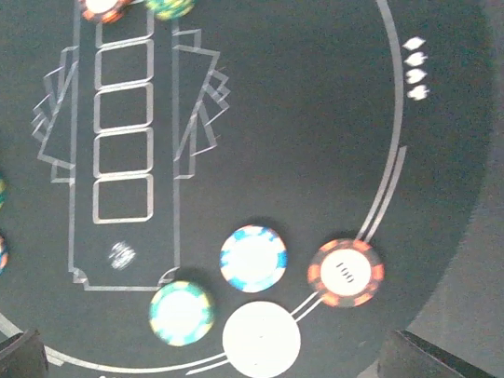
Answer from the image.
Input: If the white button located at 261,340 rolls and bumps the green chip located at 181,313, does the green chip located at 181,313 get pushed right or left as the camera sees it?
(A) right
(B) left
Output: (B)
Input: If the white button located at 261,340 and the green chip located at 181,313 were packed in a box in reverse order from how the photo shows them, which side would the green chip located at 181,313 be on, right or left?
(A) right
(B) left
Output: (A)
Input: Moving the maroon chip located at 344,272 the least distance sideways to touch a side border, which border, left or right, would it touch?
(A) right
(B) left
Output: (A)
Input: To pass between the blue chip located at 253,259 and the maroon chip located at 344,272 without going around either, which side of the blue chip located at 253,259 should the fingers skim past, right or left?
(A) left
(B) right
Output: (B)
